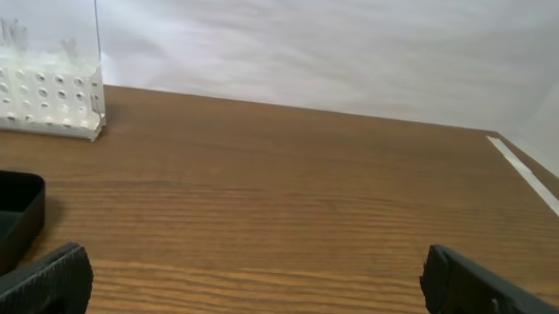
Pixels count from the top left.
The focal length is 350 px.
Between point <338, 183> and point <331, 3>, what's closest to the camera? Tell me briefly.
Answer:
Point <338, 183>, I think.
Between point <428, 169> and point <278, 265>, what's closest to the camera? Tell me briefly.
Answer:
Point <278, 265>, I think.
Between point <267, 251> and point <536, 261>, what's closest to the camera? Tell me briefly.
Answer:
Point <267, 251>, I think.
Looking at this photo, what's the depth of point <292, 280>, in millimeters? A rough figure will do. Tell me briefly.
Answer:
Roughly 313 millimetres from the viewpoint.
Between point <292, 280> and point <536, 261>, how far is it, in millimeters? A rough figure will do. Tell me briefly.
Answer:
Straight line: 292 millimetres.
Please determine how far apart point <331, 3> and point <428, 169> are. In millimeters, please. A rough figure will do. Tell me briefly.
Answer:
They're about 304 millimetres apart.
Tell me how far it is between point <278, 265> and point <338, 183>. In millimeters, please. A rough figure will do. Tell me briefly.
Answer:
Roughly 171 millimetres in a straight line.
